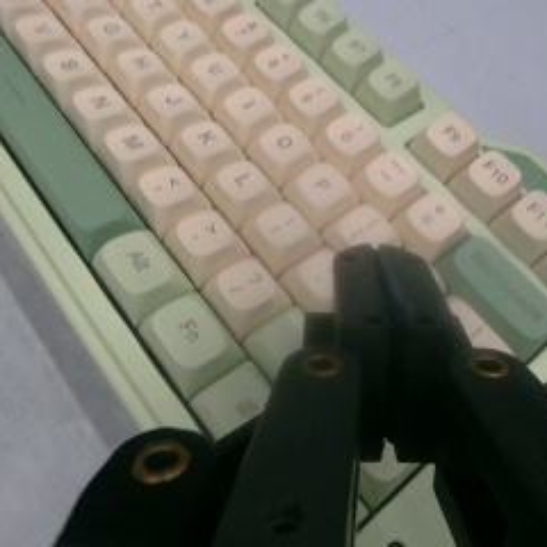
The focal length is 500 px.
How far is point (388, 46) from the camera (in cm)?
24.2
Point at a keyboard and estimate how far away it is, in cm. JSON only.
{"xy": [201, 142], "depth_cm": 14.8}
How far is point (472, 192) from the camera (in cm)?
15.5
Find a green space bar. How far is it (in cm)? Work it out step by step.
Pixel: (71, 181)
Endpoints: (0, 134), (50, 98)
Size in the image = √((50 - 0)² + (134 - 98)²) = 62 px
Real size ≈ 1.8 cm
Distance from the camera = focal length × real size / size in the image = 500 × 1.8 / 62 = 14.5 cm
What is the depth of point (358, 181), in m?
0.152
